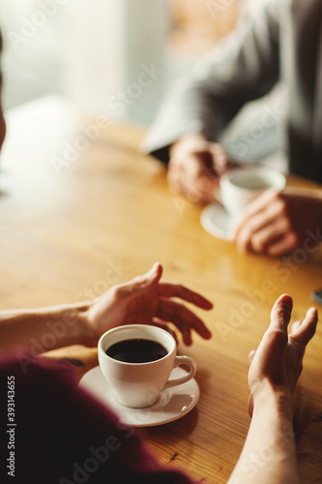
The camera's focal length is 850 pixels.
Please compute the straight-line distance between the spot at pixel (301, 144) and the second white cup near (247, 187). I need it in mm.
approx. 450 millimeters
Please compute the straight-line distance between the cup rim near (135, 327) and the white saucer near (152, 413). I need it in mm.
approx. 105 millimeters
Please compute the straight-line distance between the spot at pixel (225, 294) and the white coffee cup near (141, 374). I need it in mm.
approx. 286 millimeters
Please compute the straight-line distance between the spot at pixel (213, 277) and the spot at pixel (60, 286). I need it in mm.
approx. 218 millimeters
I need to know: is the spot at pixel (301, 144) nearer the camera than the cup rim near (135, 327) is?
no
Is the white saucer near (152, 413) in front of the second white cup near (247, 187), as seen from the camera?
yes
